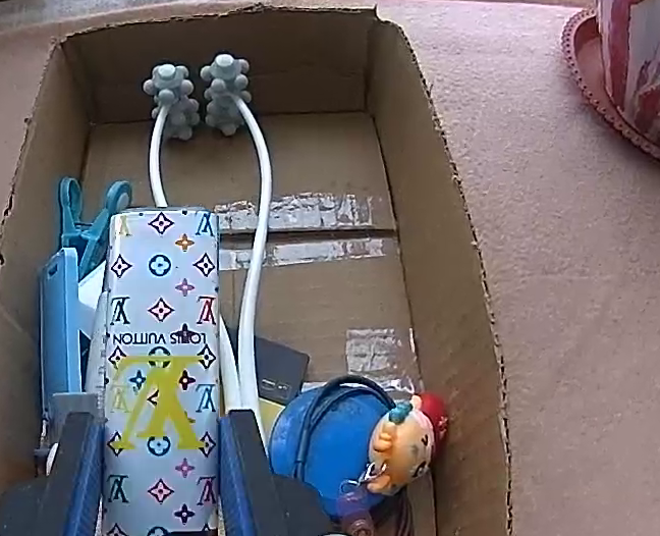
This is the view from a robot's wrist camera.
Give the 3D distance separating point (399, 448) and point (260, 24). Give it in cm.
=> 20.5 cm
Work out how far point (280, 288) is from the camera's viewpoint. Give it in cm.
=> 27.5 cm
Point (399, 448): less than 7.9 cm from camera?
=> no
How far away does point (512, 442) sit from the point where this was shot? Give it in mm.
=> 251 mm
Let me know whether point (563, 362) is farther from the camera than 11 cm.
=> yes
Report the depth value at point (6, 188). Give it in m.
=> 0.299 m
